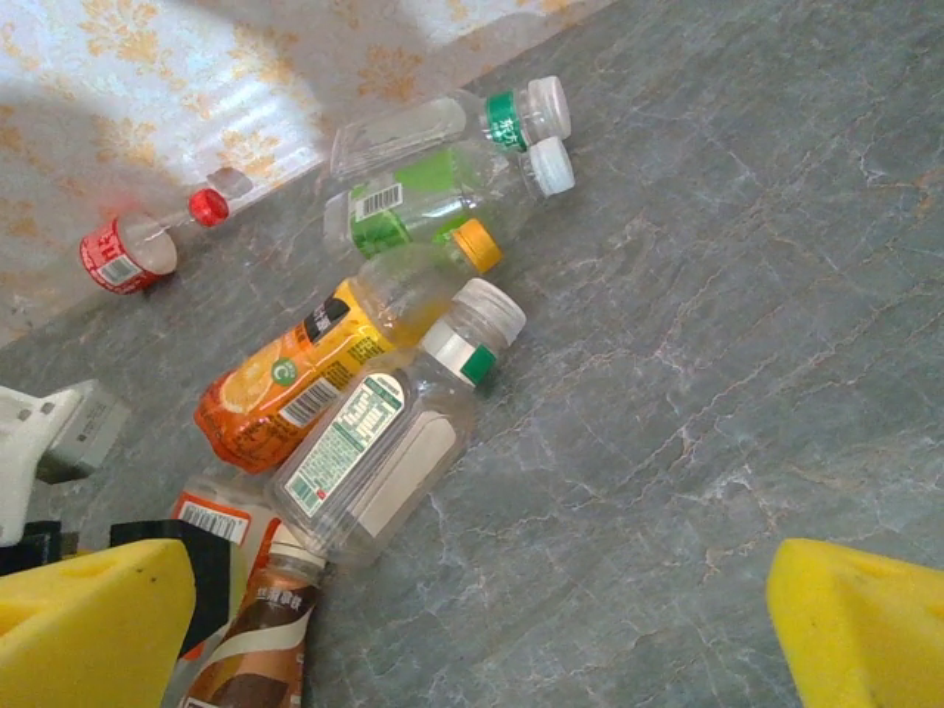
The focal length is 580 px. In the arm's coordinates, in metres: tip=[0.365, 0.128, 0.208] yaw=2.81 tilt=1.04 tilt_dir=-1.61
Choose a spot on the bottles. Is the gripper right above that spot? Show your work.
Bottles: at (376, 449)
Going straight down, the gripper lands at: (676, 631)
Error right in the image ≈ -0.118 m
Error up in the image ≈ 0.081 m
Image right, in the arm's axes = (cos(yaw), sin(yaw)) = (cos(2.81), sin(2.81)) = (-0.946, 0.326)
Image up, in the arm's axes = (-sin(yaw), cos(yaw)) = (-0.326, -0.946)
Move = error right × image right + error up × image up = -0.118 × (-0.946, 0.326) + 0.081 × (-0.326, -0.946) = (0.085, -0.115) m
Goal = tip + move = (0.365, 0.128) + (0.085, -0.115) = (0.450, 0.013) m
Length of the move = √(0.085² + (-0.115)²) = 0.143 m
Lined up (within 0.02 m)? 0.143 ≥ 0.02, so no
